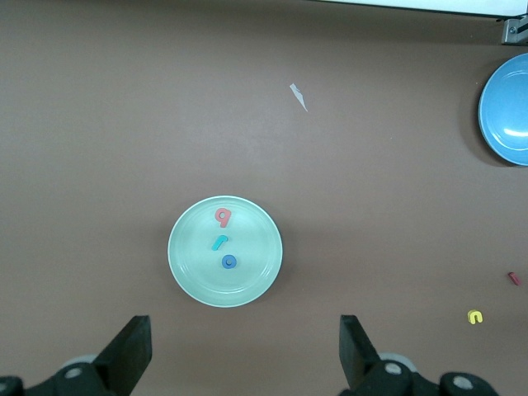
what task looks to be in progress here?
Possibly sorting small colorful pieces onto a plate.
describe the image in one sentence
A top-down view of a brownish-grey surface with a mint green plate holding a few small colorful pieces, a blue dish at the right edge, some small loose pieces, and two dark gripper parts at the bottom.
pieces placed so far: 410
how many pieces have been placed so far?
410 pieces
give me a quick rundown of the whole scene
The camera looks down at a plain brownish-grey surface with a mint green plate near the middle, holding a red piece, a light blue piece and a darker blue piece. A blue dish is cut off at the right edge, with a small yellow piece and a small red piece lying below it. A white scrap sits above the green plate, and two black robot parts reach in from the bottom.
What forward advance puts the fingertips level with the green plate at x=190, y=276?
It's 398 mm.
